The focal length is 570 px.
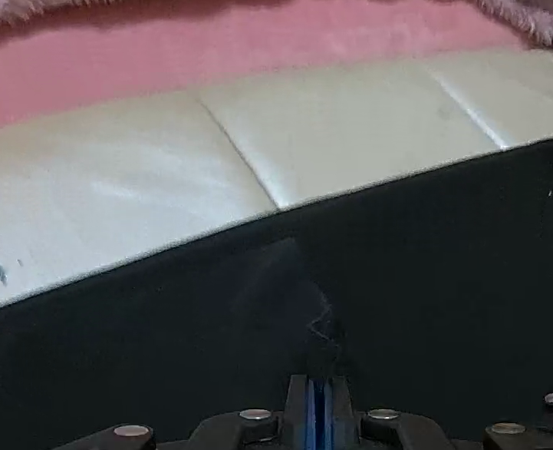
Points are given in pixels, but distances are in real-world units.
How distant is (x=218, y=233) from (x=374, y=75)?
0.668ft

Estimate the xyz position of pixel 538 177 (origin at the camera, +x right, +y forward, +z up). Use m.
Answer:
(0.181, 0.366, 0.034)

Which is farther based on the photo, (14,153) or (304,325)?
(14,153)

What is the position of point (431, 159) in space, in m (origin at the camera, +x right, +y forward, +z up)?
(0.103, 0.371, 0.044)

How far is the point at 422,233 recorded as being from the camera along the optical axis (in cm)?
30.9

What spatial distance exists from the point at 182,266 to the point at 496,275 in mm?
170

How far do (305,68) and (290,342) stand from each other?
0.738 ft

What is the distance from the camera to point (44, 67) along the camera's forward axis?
0.33 m

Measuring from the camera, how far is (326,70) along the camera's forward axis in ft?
1.33

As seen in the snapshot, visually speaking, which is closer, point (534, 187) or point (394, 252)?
point (394, 252)

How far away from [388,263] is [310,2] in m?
0.26

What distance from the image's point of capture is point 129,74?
1.141 ft

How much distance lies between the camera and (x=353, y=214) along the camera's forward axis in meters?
0.31

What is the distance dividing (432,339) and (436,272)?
1.65 inches

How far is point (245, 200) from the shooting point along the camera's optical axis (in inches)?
12.21

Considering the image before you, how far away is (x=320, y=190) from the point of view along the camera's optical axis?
32.9cm

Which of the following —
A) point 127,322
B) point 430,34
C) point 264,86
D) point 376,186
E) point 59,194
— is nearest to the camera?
point 127,322

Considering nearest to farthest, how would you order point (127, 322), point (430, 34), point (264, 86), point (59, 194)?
point (127, 322) < point (59, 194) < point (264, 86) < point (430, 34)

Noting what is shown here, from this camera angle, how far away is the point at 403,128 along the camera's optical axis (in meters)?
0.38

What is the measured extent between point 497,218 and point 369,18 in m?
0.23

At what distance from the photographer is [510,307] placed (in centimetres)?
28.8

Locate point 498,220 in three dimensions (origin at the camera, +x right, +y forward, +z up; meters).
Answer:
(0.134, 0.329, 0.004)
